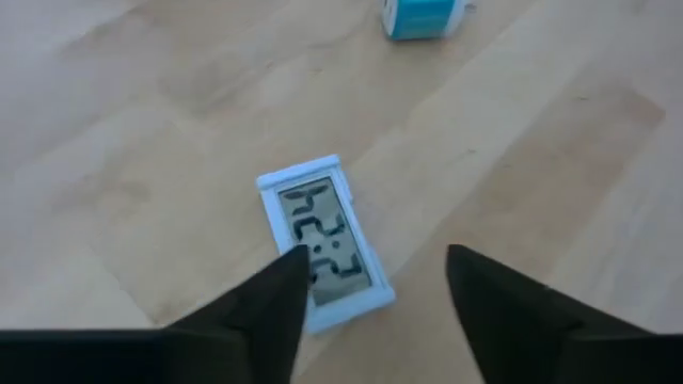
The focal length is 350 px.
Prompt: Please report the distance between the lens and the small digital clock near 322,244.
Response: The small digital clock near 322,244 sits about 5.1 inches away.

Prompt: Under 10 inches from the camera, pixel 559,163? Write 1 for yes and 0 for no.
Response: 1

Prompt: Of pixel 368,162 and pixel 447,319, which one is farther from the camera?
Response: I think pixel 368,162.

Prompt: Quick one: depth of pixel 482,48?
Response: The depth is 7.4 inches.

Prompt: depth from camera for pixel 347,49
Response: Depth: 7.0 inches.

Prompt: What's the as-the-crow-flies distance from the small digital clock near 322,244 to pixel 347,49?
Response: 4.2 inches or so.

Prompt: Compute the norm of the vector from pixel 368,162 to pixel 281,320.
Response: Straight line: 3.7 inches.

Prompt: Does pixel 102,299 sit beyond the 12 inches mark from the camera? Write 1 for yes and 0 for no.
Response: 0

